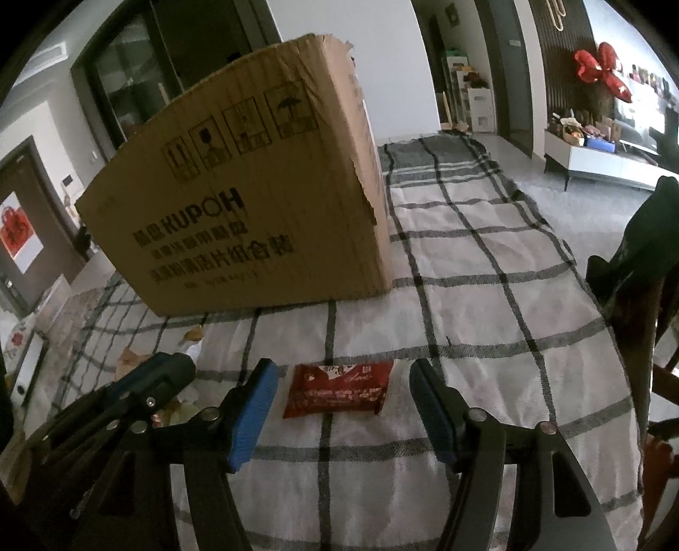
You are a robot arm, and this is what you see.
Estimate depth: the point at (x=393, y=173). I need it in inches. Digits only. 11.9
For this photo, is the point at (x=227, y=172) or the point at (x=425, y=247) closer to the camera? point at (x=227, y=172)
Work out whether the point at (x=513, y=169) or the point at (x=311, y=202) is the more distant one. point at (x=513, y=169)
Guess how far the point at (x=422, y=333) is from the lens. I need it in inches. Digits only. 5.6
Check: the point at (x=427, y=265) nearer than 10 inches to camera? Yes.
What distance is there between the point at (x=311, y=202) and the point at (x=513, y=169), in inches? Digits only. 90.9
